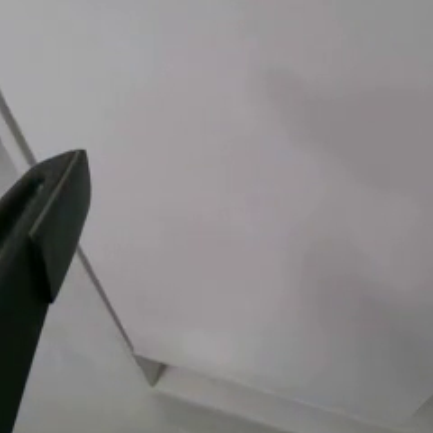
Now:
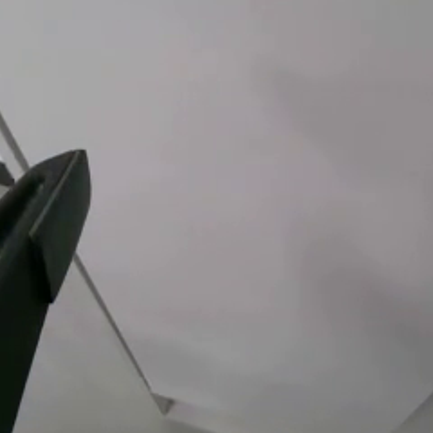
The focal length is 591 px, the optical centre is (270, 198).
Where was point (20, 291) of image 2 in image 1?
on the gripper
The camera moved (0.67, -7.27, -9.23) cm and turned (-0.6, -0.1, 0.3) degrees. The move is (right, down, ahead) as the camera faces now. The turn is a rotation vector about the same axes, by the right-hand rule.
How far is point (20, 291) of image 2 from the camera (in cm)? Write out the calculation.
Same point in image 1: it moves with the camera, so can't triangulate
Estimated depth ~ 9.4 cm
